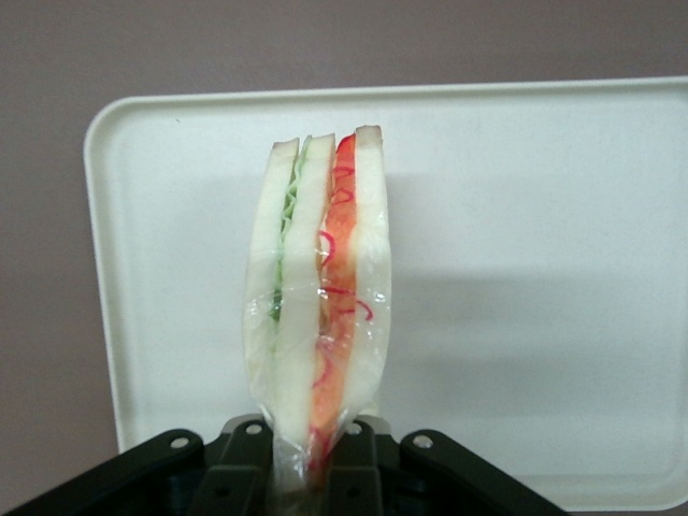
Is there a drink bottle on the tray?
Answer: No
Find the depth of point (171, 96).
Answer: The distance between the lens and point (171, 96) is 24.8 cm.
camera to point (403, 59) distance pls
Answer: The camera is separated from point (403, 59) by 24.3 cm.
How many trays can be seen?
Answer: One
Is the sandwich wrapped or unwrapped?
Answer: Wrapped in clear plastic
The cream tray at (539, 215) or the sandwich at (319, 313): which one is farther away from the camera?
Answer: Of the cream tray at (539, 215) and the sandwich at (319, 313), the one farther from the camera is the cream tray.
